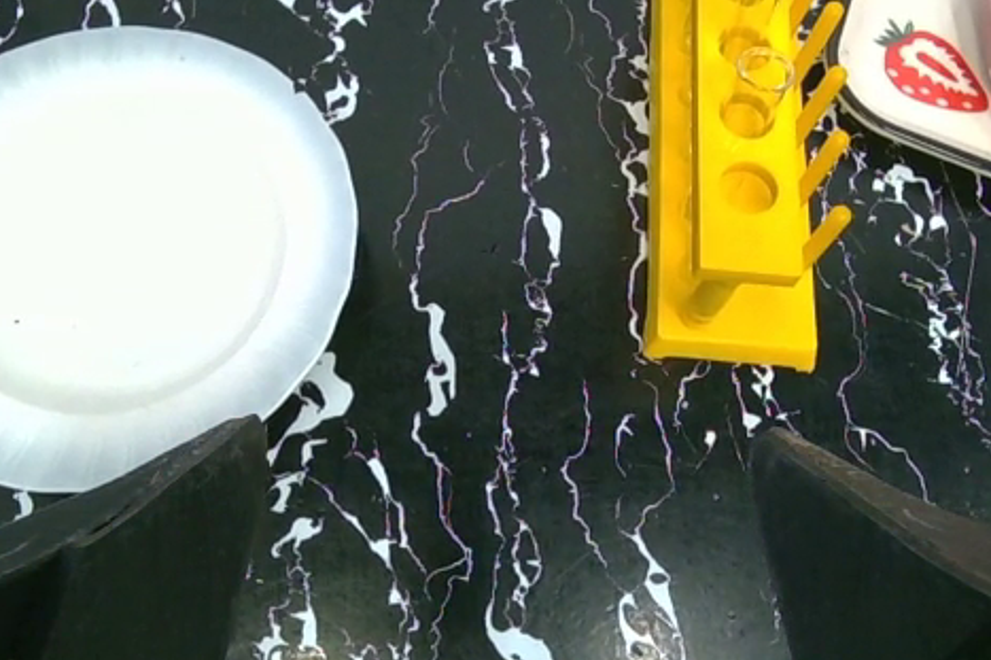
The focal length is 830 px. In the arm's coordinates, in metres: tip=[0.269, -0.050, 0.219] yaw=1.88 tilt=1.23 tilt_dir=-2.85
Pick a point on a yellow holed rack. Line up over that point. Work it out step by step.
Yellow holed rack: pixel (735, 247)
Spot straight below the gripper: (482, 562)
Error right in the picture ≈ 0.086 m
Error up in the picture ≈ 0.103 m
Picture right, in the arm's axes = (cos(yaw), sin(yaw)) = (cos(1.88), sin(1.88)) = (-0.304, 0.953)
Picture up, in the arm's axes = (-sin(yaw), cos(yaw)) = (-0.953, -0.304)
Move = error right × picture right + error up × picture up = 0.086 × (-0.304, 0.953) + 0.103 × (-0.953, -0.304) = (-0.124, 0.051) m
New position = tip + move = (0.269, -0.050) + (-0.124, 0.051) = (0.145, 0.001) m
Length of the move = √((-0.124)² + 0.051²) = 0.134 m
Lined up to begin with (within 0.02 m)? 0.134 ≥ 0.02, so no
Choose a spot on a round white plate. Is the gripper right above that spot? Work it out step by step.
Round white plate: pixel (98, 245)
Spot straight below the gripper: (482, 562)
Error right in the picture ≈ -0.175 m
Error up in the picture ≈ 0.132 m
Picture right, in the arm's axes = (cos(yaw), sin(yaw)) = (cos(1.88), sin(1.88)) = (-0.304, 0.953)
Picture up, in the arm's axes = (-sin(yaw), cos(yaw)) = (-0.953, -0.304)
Move = error right × picture right + error up × picture up = -0.175 × (-0.304, 0.953) + 0.132 × (-0.953, -0.304) = (-0.073, -0.207) m
New position = tip + move = (0.269, -0.050) + (-0.073, -0.207) = (0.196, -0.257) m
Length of the move = √((-0.073)² + (-0.207)²) = 0.219 m
Lined up (within 0.02 m)? 0.219 ≥ 0.02, so no
